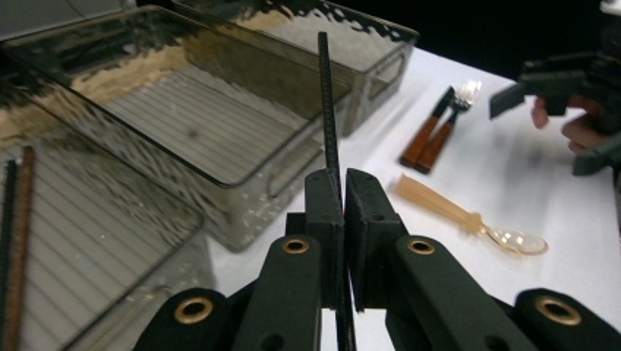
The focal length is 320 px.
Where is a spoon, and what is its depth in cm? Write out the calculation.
Location: (514, 240)
Endpoints: (397, 185), (542, 252)
Size in pixels = √((542 − 397)² + (252 − 185)²) = 160 px
Real size ≈ 13.4 cm
Distance = focal length × real size ÷ size in pixels = 320 × 13.4 ÷ 160 = 26.8 cm
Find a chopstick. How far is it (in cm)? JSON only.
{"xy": [18, 185], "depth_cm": 25.1}
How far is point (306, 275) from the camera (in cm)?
6.2
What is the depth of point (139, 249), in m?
0.229
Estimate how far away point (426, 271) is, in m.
0.063
